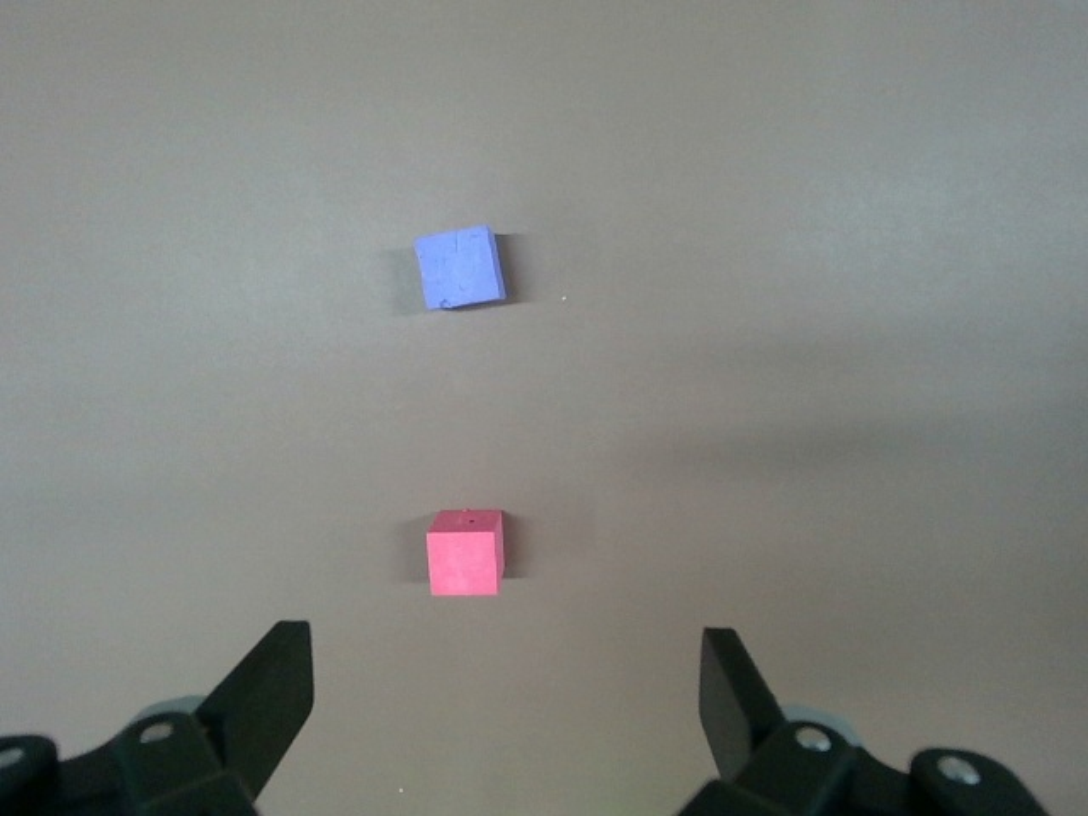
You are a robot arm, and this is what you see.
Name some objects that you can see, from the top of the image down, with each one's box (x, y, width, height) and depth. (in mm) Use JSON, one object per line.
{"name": "blue cube", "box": [415, 226, 92, 83], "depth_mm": 534}
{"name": "pink cube", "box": [427, 510, 78, 85], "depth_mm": 573}

